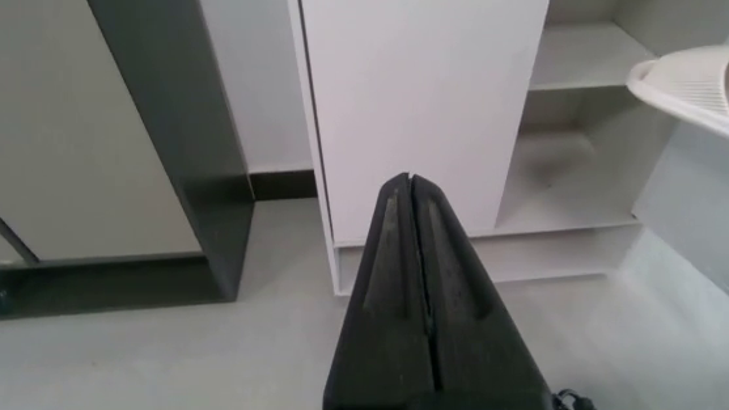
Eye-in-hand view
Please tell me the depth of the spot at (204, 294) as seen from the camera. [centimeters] 71.6 centimeters.
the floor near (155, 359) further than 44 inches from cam No.
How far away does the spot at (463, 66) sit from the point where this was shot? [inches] 18.2 inches.
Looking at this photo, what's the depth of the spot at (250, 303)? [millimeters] 724 millimeters.
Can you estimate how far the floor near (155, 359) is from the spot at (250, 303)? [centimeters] 16.2 centimeters.
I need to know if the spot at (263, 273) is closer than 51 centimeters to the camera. No.
